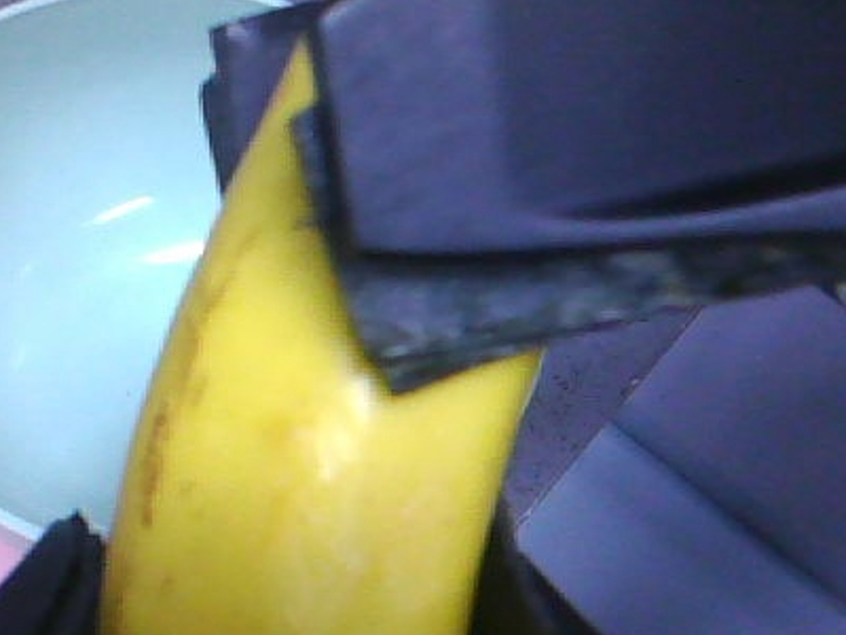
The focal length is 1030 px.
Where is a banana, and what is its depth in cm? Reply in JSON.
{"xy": [303, 523], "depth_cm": 9.3}
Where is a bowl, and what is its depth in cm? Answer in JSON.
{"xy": [22, 206], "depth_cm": 34.9}
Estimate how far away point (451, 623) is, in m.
0.101
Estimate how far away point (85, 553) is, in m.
0.114
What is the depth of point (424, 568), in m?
0.097
